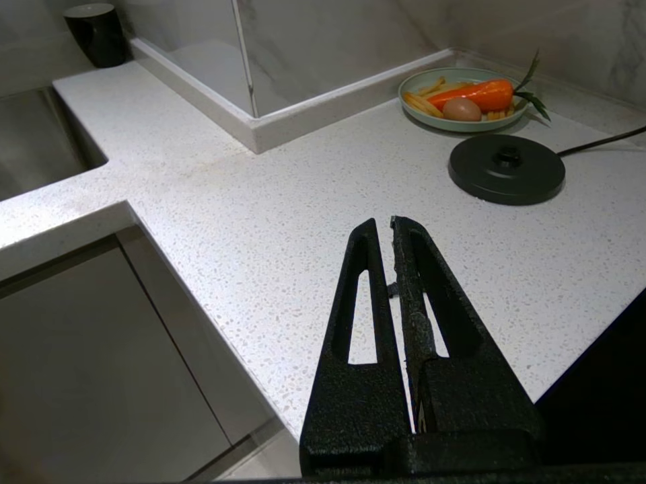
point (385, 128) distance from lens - 25.4 inches
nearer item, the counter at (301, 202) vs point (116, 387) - the counter at (301, 202)
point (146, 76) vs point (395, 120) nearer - point (395, 120)
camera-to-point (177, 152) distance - 24.9 inches
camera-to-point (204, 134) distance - 26.2 inches
